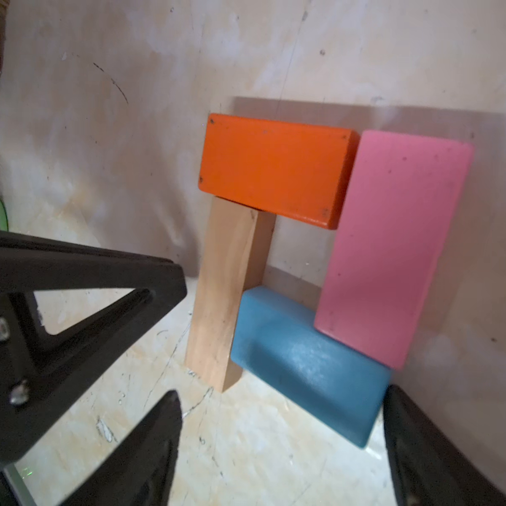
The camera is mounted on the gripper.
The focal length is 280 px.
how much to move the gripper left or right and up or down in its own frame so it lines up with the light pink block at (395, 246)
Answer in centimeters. 3.2 cm right and 5.3 cm up.
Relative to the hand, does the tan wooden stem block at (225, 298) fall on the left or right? Left.
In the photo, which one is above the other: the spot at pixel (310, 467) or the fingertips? The fingertips.
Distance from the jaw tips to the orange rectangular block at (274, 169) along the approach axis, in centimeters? 3.6 cm.
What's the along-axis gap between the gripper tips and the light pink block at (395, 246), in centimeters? 0.9 cm.
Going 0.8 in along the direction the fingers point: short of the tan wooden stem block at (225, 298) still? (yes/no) Yes.
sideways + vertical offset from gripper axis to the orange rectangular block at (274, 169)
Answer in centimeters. 0.2 cm left and 6.7 cm up.
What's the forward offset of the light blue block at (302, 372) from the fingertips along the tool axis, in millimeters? 8 mm.
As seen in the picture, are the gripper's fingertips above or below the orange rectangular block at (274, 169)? Below.
